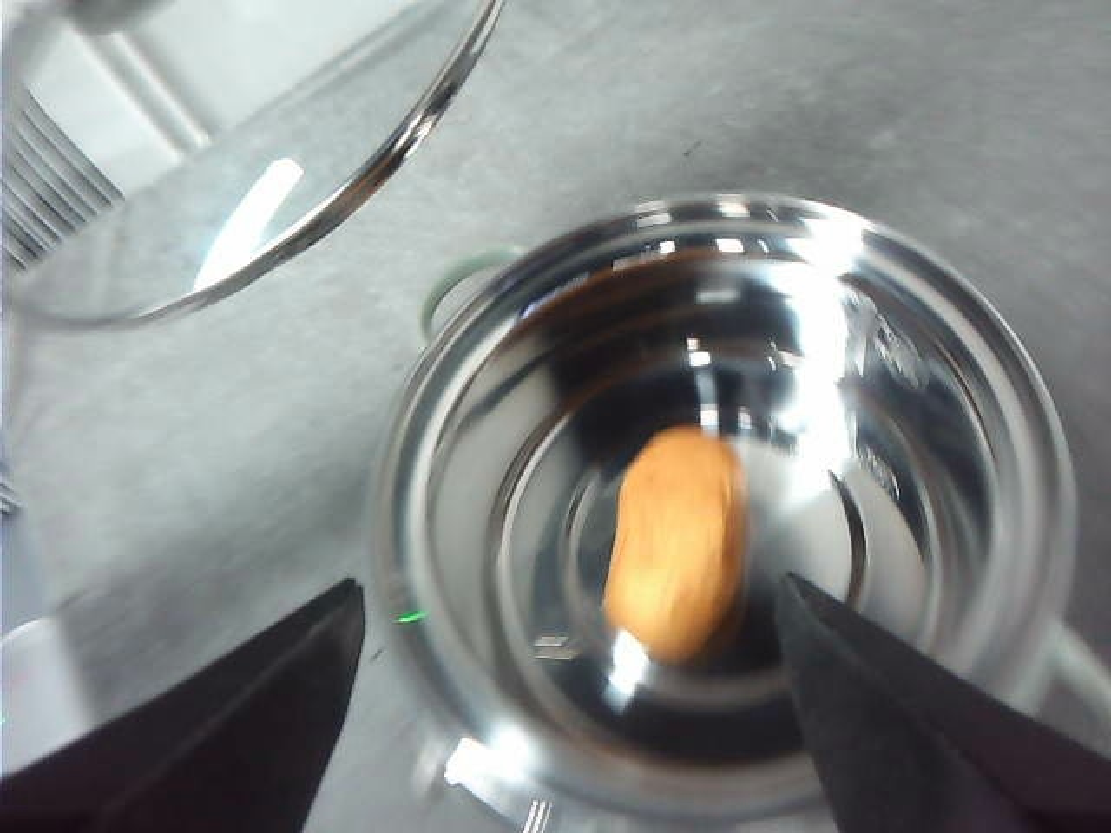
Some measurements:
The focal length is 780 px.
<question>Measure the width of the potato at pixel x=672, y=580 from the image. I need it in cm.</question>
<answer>5 centimeters.</answer>
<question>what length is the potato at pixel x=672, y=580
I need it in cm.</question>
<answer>9 centimeters.</answer>
